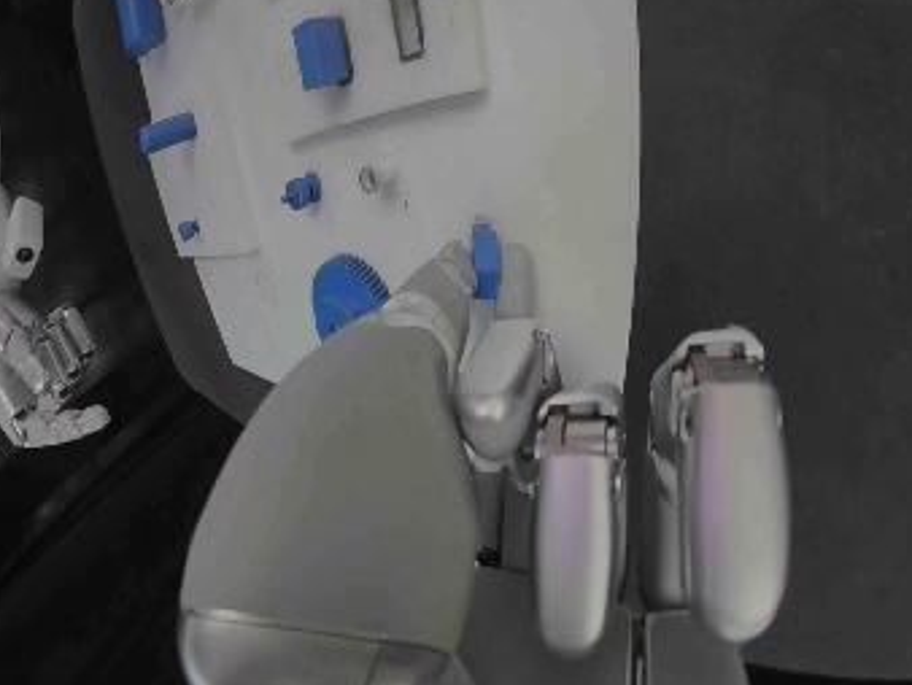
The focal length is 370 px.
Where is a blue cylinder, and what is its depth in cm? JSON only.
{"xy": [182, 128], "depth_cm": 19.1}
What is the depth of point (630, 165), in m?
0.104
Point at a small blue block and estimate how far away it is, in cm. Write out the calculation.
Position in the image: (322, 41)
Endpoints: (316, 20), (329, 84)
Apparent size = √((329 − 316)² + (84 − 20)²) = 65 px
Actual size ≈ 2.2 cm
Distance from the camera = focal length × actual size / apparent size = 370 × 2.2 / 65 = 12.5 cm
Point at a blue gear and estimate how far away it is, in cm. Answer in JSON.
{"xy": [349, 289], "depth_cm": 18.3}
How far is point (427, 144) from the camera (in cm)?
13.9
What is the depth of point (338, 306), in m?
0.188
